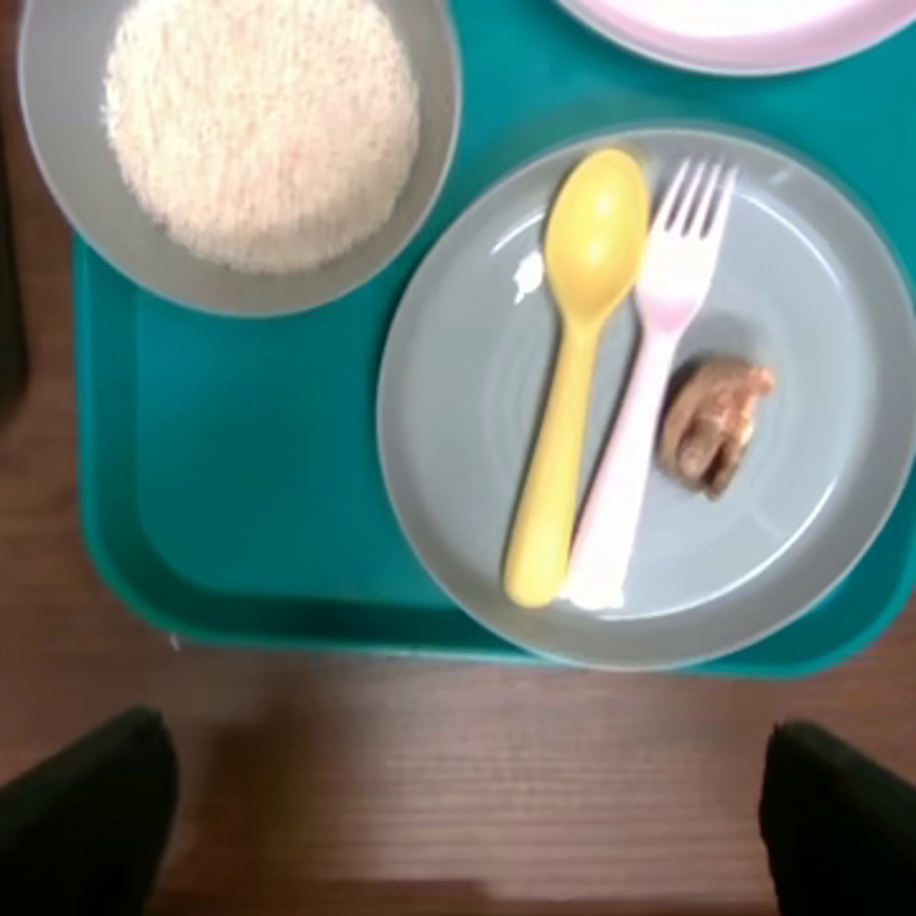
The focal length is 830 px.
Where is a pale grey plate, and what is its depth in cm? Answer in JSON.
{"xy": [741, 558], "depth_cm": 31.1}
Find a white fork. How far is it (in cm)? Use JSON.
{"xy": [690, 217], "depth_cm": 27.4}
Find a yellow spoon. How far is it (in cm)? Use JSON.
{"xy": [601, 212], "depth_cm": 26.5}
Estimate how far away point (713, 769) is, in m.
0.342
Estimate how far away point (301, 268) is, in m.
0.270
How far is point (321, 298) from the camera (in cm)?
25.2
